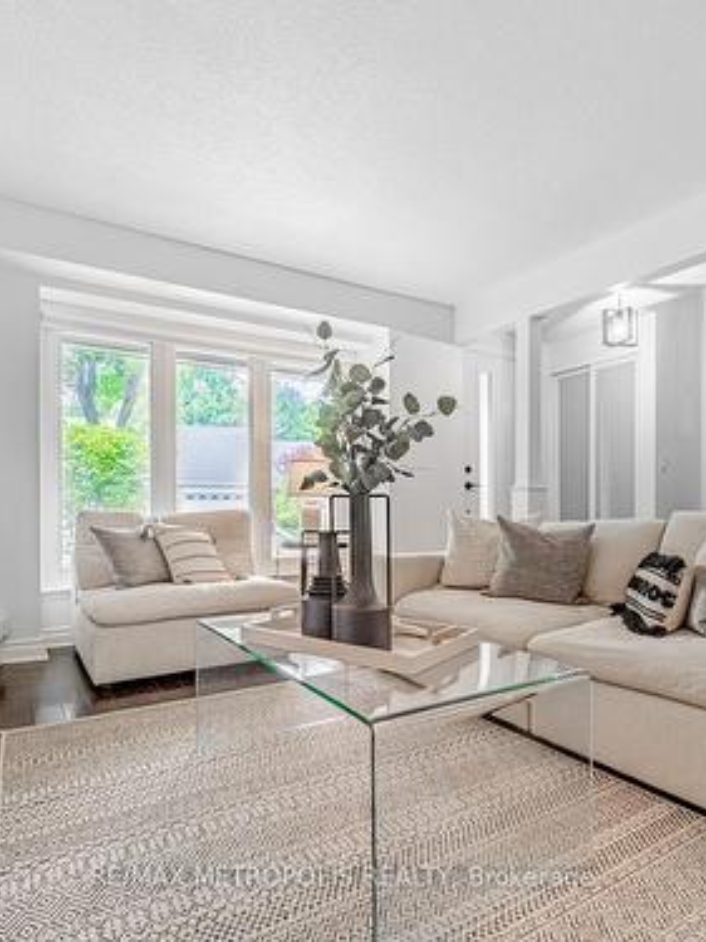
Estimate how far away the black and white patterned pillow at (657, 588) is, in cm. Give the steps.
Edges: (653, 550), (653, 636)
True span ≈ 30.1 cm
Apparent span = 636 - 550 = 86 px
Focal length ≈ 590 px
Depth = focal length * true span / apparent span = 590 * 30.1 / 86 = 206.5 cm
